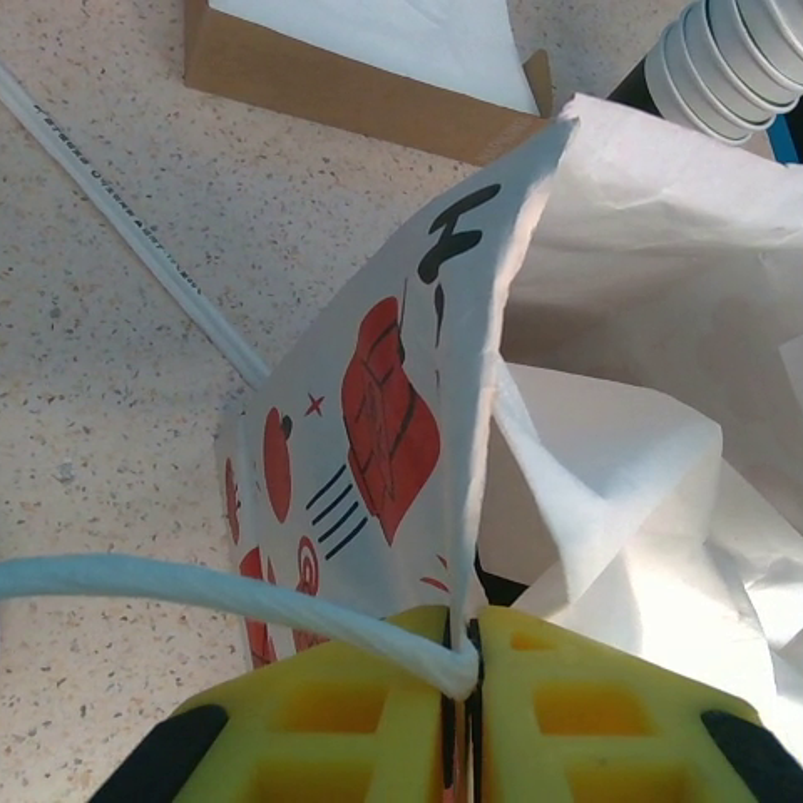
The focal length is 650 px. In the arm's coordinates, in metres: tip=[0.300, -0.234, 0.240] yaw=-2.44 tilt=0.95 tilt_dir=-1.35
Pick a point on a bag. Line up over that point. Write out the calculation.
Bag: at (370, 402)
Spot straight below the gripper: (175, 629)
Gap right in the image ≈ 0.004 m
Gap up in the image ≈ 0.049 m
Image right, in the arm's axes = (cos(yaw), sin(yaw)) = (cos(-2.44), sin(-2.44)) = (-0.764, -0.645)
Image up, in the arm's axes = (-sin(yaw), cos(yaw)) = (0.645, -0.764)
Move = gap right × image right + gap up × image up = 0.004 × (-0.764, -0.645) + 0.049 × (0.645, -0.764) = (0.029, -0.040) m
Goal = tip + move = (0.300, -0.234) + (0.029, -0.040) = (0.329, -0.274) m
Length of the move = √(0.029² + (-0.040)²) = 0.049 m
Lined up already (within 0.02 m)? 0.049 ≥ 0.02, so no
